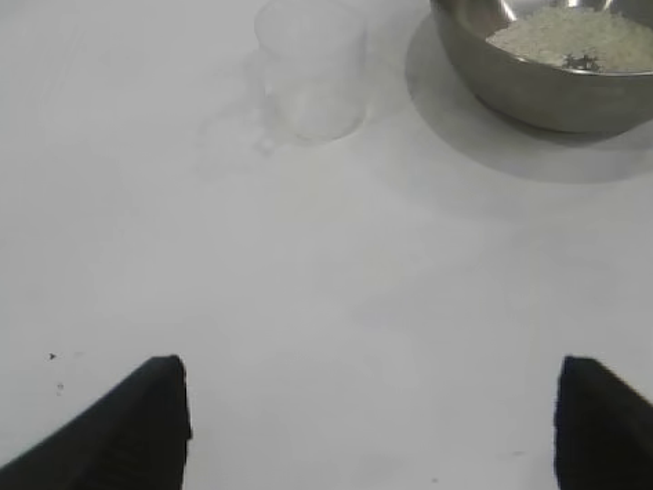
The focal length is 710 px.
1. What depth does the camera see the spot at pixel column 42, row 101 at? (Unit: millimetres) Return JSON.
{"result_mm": 506}
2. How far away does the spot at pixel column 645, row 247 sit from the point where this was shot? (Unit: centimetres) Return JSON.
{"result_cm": 39.3}
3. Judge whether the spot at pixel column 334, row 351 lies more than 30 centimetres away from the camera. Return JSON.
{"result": true}
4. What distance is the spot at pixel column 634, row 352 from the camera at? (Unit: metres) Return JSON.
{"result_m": 0.359}
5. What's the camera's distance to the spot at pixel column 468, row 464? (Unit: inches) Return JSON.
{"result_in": 13.2}
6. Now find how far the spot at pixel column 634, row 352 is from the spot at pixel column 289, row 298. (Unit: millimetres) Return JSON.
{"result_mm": 185}
